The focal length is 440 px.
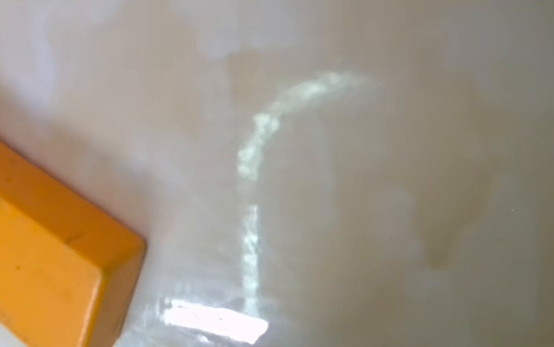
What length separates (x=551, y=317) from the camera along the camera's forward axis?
66mm

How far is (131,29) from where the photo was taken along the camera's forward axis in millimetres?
72

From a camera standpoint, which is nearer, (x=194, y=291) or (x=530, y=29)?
(x=530, y=29)

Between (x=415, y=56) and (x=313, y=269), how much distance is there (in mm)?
32

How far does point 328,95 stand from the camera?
6.7 cm

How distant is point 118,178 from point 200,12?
31mm

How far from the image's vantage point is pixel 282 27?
0.217 ft

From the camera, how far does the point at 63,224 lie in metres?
0.073

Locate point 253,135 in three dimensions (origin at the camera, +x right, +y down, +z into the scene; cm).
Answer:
(-0.4, -0.5, 7.1)

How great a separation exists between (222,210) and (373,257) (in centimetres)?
2.5

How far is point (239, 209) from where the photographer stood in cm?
7.4

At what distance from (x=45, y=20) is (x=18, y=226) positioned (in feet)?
0.117

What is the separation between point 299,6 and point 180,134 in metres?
0.026

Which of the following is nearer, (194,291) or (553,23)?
(553,23)

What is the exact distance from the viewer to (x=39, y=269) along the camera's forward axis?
7.2 centimetres

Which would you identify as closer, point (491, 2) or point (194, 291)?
point (491, 2)

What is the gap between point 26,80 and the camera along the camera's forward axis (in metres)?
0.081

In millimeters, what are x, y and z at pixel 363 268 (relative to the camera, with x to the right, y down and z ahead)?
(12, 14, 71)

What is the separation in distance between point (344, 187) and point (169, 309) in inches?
1.62

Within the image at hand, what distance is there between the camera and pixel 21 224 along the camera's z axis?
2.81 inches

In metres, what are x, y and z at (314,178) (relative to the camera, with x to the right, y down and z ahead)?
(0.005, 0.001, 0.070)
